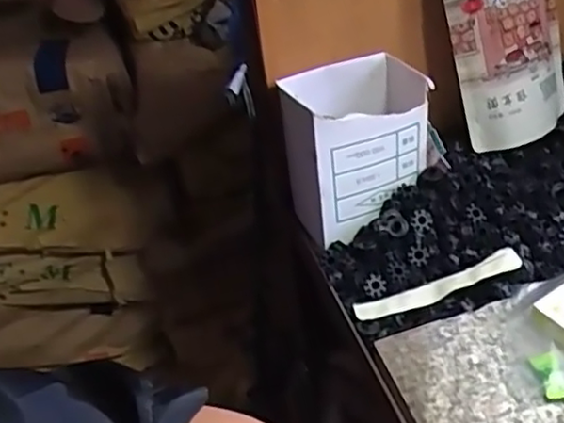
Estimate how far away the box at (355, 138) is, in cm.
61.3
